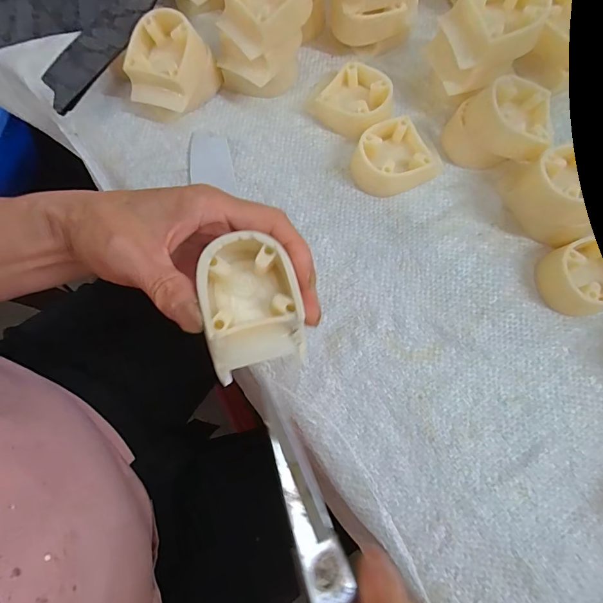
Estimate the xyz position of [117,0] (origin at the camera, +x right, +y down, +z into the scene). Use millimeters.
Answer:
(-142, -232, 299)

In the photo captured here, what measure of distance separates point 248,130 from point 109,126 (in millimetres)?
106

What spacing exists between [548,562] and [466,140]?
26.9cm

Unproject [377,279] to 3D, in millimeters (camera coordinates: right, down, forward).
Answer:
(52, -15, 266)

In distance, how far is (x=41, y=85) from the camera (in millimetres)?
305

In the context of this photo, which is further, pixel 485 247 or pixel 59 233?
pixel 485 247

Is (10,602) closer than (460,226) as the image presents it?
Yes

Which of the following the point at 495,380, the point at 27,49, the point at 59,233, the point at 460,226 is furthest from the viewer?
the point at 27,49

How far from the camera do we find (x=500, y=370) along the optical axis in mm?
249

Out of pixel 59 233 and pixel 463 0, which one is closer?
pixel 59 233

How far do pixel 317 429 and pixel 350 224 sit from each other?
14.1 cm

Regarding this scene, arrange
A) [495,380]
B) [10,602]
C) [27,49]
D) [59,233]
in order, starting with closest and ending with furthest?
[10,602], [59,233], [495,380], [27,49]

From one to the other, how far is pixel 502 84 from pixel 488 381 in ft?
0.63

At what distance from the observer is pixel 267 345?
18.5 cm

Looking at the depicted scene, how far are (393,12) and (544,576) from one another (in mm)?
378

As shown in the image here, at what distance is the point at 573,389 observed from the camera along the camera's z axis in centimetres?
24.4

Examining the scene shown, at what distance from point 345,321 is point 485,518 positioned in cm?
14.2

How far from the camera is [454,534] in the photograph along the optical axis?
22.5cm

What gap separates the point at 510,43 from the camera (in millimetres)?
248

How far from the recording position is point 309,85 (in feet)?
1.01

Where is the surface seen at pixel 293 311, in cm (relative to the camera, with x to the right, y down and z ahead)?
(-0.4, 0.5, 18.2)

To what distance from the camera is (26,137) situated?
41.0 centimetres

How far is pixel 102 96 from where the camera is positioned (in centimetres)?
30.2
